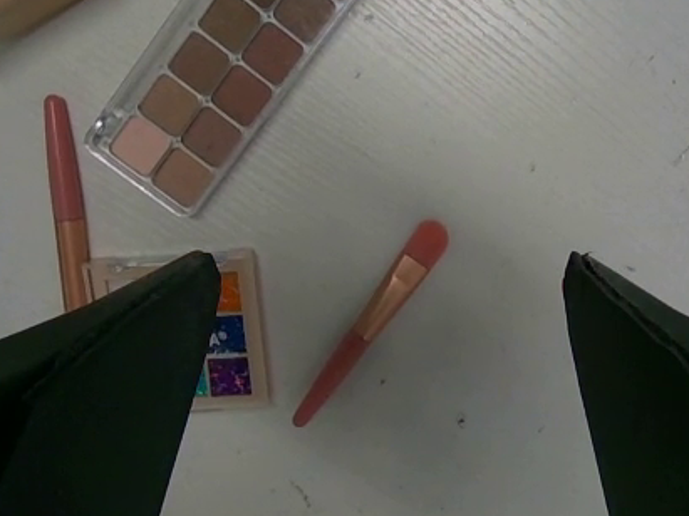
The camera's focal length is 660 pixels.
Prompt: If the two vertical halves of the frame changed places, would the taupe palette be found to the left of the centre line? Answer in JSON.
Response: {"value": "no"}

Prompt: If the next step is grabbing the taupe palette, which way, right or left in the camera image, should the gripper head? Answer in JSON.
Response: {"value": "left"}

